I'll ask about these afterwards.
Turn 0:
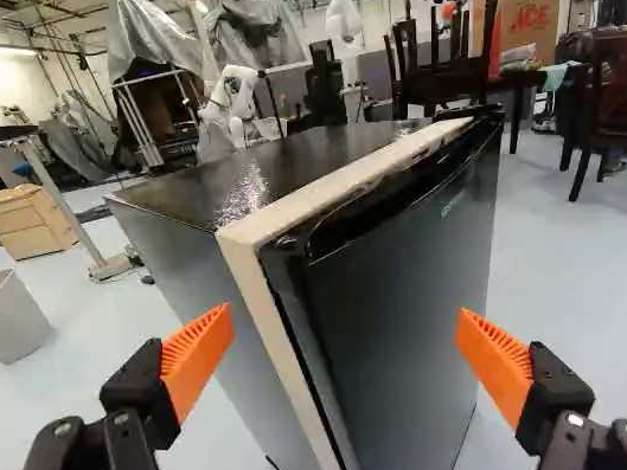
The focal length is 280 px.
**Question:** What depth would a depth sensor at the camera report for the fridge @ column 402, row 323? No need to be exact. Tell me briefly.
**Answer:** Maybe 0.28 metres.

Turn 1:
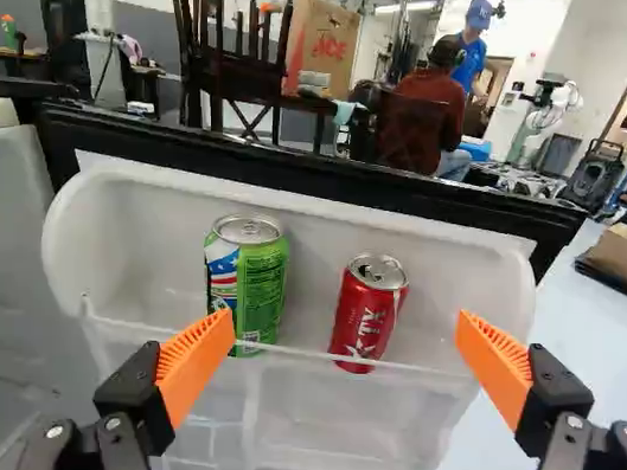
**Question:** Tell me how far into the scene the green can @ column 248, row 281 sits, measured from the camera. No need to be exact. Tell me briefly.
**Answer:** Roughly 0.21 metres from the viewpoint.

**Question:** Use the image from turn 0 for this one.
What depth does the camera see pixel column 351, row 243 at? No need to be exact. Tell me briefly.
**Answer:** Close to 0.20 metres.

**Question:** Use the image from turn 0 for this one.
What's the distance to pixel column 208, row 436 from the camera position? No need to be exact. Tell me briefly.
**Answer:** 0.88 metres.

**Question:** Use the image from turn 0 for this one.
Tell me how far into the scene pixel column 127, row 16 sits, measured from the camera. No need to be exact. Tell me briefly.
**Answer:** Somewhere near 4.20 metres.

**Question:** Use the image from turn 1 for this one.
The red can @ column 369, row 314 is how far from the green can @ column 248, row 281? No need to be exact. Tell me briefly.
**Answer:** Best guess: 0.10 metres.

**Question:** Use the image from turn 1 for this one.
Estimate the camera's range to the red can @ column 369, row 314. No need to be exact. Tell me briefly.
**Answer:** Roughly 0.22 metres from the viewpoint.

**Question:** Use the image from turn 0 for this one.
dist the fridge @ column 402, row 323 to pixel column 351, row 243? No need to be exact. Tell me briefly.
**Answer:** Close to 0.14 metres.

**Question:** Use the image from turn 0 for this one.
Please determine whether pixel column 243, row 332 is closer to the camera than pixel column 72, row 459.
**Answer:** nope

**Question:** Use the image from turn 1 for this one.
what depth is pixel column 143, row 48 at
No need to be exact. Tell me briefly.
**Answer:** About 2.77 metres.

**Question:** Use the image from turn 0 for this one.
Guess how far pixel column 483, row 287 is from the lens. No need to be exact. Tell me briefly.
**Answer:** Approximately 0.53 metres.

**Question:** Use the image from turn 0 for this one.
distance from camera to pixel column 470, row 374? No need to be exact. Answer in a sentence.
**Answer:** Pixel column 470, row 374 sits about 0.58 metres away.

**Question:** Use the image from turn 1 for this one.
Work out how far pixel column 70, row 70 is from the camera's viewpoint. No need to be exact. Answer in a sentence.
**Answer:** It's 1.98 metres away.

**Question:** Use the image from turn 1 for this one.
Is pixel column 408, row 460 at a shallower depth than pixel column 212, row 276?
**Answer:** nope

